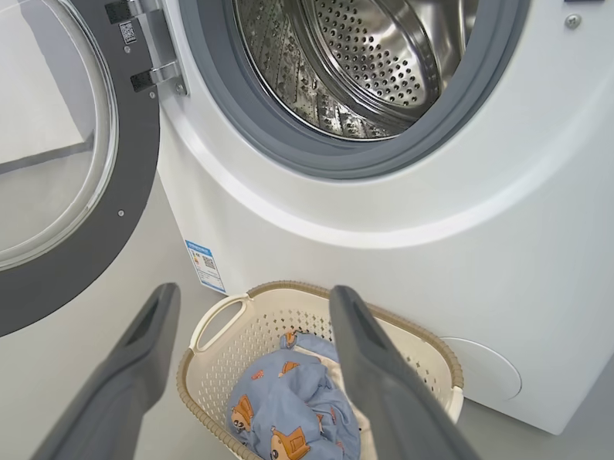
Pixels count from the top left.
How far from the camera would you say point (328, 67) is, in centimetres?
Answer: 65.0 cm
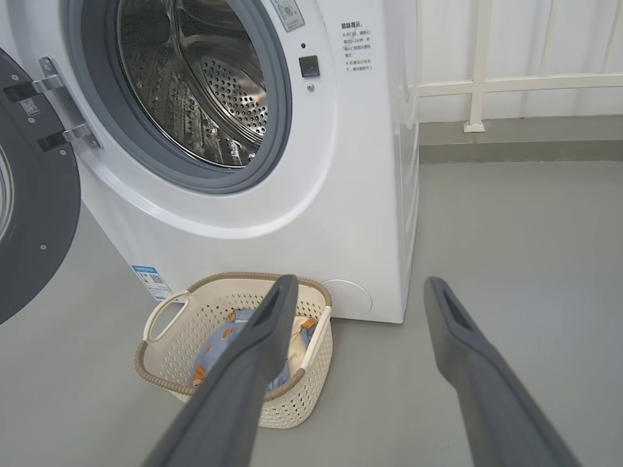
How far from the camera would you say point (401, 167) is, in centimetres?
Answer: 42.8 cm
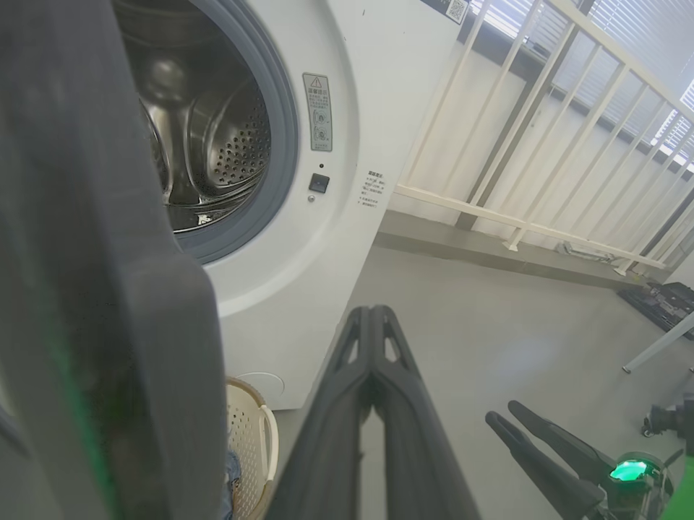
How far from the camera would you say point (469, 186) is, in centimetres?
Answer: 148.2 cm
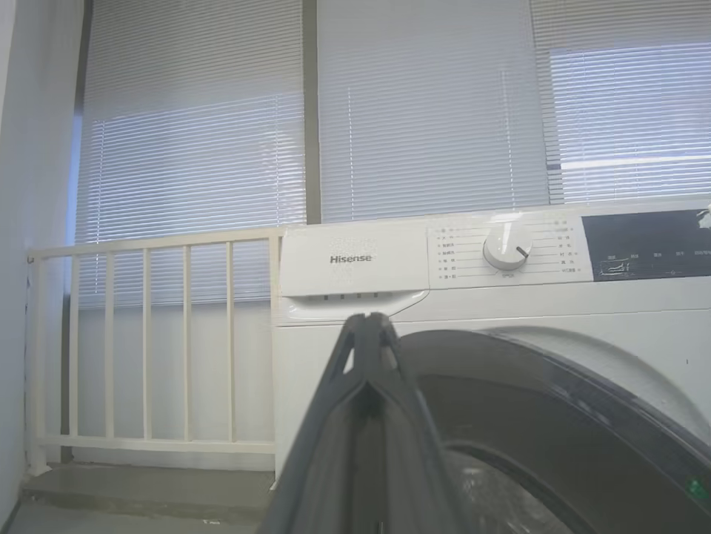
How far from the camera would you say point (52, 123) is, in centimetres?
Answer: 124.7 cm
